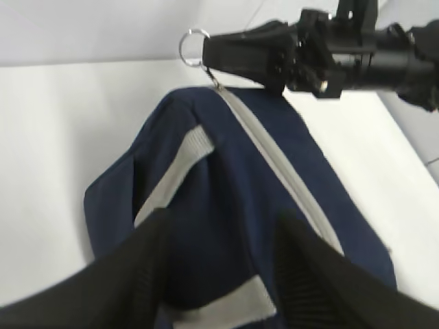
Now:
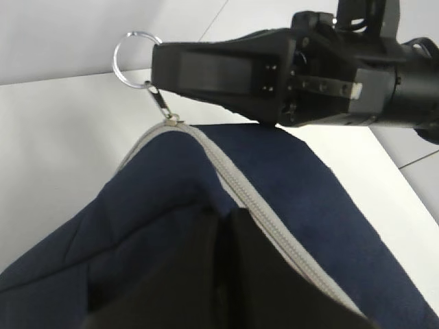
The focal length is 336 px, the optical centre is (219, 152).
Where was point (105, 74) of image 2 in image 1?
[167, 62]
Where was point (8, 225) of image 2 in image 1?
[97, 155]
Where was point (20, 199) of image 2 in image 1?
[106, 140]
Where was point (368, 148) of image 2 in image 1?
[394, 143]
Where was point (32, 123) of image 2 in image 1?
[115, 92]
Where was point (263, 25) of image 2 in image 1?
hidden
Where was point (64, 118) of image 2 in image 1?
[136, 91]
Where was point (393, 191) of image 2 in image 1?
[415, 183]
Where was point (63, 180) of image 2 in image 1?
[133, 132]
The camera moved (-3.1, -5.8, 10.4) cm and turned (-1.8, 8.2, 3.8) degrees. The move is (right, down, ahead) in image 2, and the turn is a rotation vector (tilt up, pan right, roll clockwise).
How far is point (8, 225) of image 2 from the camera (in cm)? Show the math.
In image 1: (97, 155)
Lens distortion: small
With the camera's turn undone = (97, 155) rotated by (1.8, -8.2, -3.8) degrees = (39, 155)
Parallax in y = 155 - 225 = -70 px
Pixels from centre = 155 - 152 = 3 px
Depth = (focal length · move down - pixels from centre · move ahead) / parallax = (336 · (-5.8) - 3 · 10.4) / (-70) = (-1948.8 - 31.2) / (-70) = -1980 / (-70) = 28.3 cm
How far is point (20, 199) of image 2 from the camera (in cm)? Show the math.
In image 1: (106, 140)
Lens distortion: small
With the camera's turn undone = (106, 140) rotated by (1.8, -8.2, -3.8) degrees = (48, 138)
Parallax in y = 138 - 199 = -61 px
Pixels from centre = 138 - 152 = -14 px
Depth = (focal length · move down - pixels from centre · move ahead) / parallax = (336 · (-5.8) - (-14) · 10.4) / (-61) = (-1948.8 - (-145.6)) / (-61) = -1803.2 / (-61) = 29.6 cm
